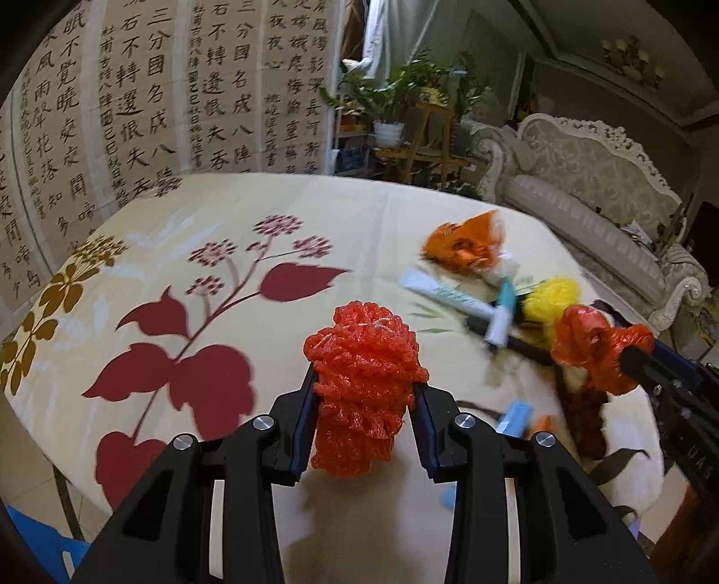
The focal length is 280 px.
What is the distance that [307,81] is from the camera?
2.658ft

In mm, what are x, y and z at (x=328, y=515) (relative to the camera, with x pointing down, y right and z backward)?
(115, -19, -114)

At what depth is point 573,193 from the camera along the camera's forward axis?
1522 millimetres

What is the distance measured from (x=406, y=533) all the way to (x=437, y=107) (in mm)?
1507

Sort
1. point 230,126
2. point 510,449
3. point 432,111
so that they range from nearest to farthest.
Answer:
point 510,449 < point 230,126 < point 432,111

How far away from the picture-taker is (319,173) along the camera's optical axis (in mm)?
1150

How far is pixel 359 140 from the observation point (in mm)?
1410

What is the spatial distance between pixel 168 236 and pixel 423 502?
377mm

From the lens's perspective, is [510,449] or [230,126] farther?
[230,126]

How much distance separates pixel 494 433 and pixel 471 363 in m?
0.14

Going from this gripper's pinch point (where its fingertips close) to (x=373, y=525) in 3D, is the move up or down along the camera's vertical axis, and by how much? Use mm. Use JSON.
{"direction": "down", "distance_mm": 86}

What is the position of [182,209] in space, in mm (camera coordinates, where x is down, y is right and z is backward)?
(-138, -270, -332)

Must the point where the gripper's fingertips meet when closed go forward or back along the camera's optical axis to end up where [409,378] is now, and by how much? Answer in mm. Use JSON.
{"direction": "back", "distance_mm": 29}

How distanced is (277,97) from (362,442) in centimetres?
112.1

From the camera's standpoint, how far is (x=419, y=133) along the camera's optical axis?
1.15 m

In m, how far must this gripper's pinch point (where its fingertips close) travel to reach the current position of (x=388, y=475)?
0.07

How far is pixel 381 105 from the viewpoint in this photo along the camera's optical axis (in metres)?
1.15

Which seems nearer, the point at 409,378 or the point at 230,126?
the point at 409,378

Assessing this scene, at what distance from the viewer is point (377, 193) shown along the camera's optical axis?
1.361 feet

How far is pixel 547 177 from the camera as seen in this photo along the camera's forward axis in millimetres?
1638

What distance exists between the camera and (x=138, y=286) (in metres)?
0.21

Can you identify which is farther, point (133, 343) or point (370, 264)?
point (370, 264)

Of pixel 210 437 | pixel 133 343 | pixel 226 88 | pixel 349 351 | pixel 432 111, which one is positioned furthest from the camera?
pixel 432 111

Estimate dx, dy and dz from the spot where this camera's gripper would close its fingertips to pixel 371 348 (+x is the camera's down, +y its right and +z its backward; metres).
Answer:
(-0.017, 0.003, 0.028)

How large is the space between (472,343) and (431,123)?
1456 mm

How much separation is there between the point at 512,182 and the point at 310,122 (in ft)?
4.06

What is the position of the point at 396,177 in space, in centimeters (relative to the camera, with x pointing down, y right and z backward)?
(-68.0, 18.1, -139.0)
